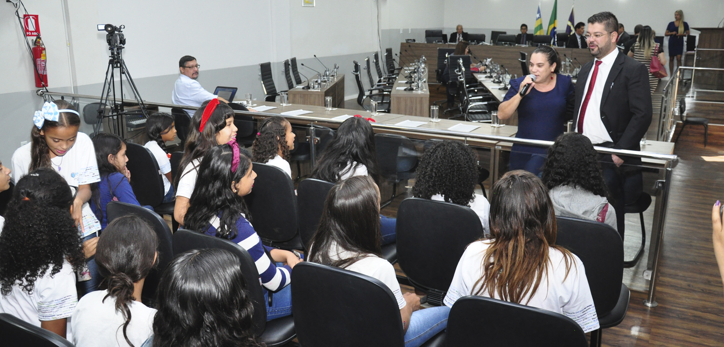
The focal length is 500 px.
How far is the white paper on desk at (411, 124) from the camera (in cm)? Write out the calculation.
Opposite edges: (395, 125), (427, 122)
Physical size ≈ 28.8 cm
Size in the image = √((427 - 395)² + (125 - 122)²) = 32 px
Distance from the camera = focal length · physical size / size in the image = 500 · 28.8 / 32 = 450.0 cm
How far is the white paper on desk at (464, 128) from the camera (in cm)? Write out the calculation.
Opposite edges: (447, 129), (480, 126)
Physical size ≈ 28.7 cm
Size in the image = √((480 - 447)² + (129 - 126)²) = 33 px
Distance from the camera = focal length · physical size / size in the image = 500 · 28.7 / 33 = 434.8 cm
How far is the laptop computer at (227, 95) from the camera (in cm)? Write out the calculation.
Opposite edges: (215, 87), (235, 95)
Physical size ≈ 22.7 cm
Size in the image = √((235 - 215)² + (95 - 87)²) = 22 px
Distance from the camera = focal length · physical size / size in the image = 500 · 22.7 / 22 = 515.9 cm
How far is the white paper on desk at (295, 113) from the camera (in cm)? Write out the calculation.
Opposite edges: (281, 114), (313, 111)
Physical size ≈ 33.5 cm
Size in the image = √((313 - 281)² + (114 - 111)²) = 32 px
Distance from the camera = focal length · physical size / size in the image = 500 · 33.5 / 32 = 523.4 cm
